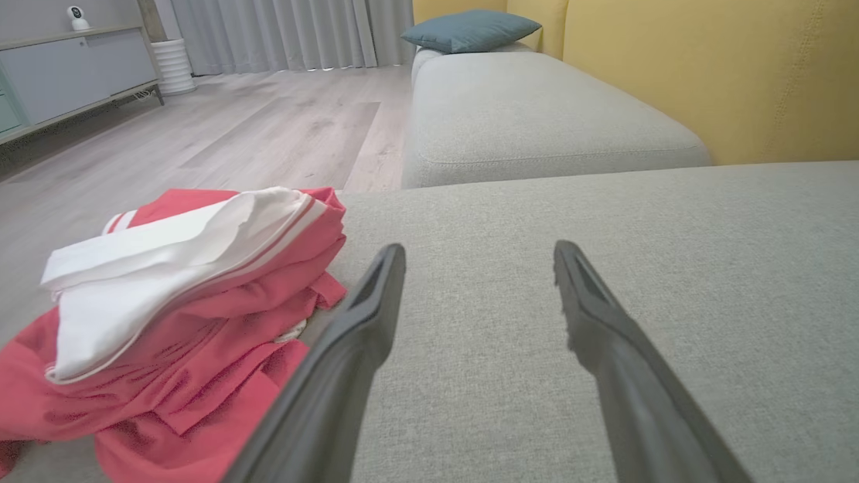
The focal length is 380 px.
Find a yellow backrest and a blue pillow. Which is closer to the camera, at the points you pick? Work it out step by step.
Yellow backrest: at (774, 33), depth ≈ 58.0 cm
Blue pillow: at (478, 29), depth ≈ 160.9 cm
Compare the depths: 58.0 < 160.9
Closer: yellow backrest
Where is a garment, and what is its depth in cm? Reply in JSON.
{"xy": [176, 400], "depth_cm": 19.4}
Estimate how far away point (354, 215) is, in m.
0.403
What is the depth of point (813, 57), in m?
0.549
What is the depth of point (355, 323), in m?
0.077
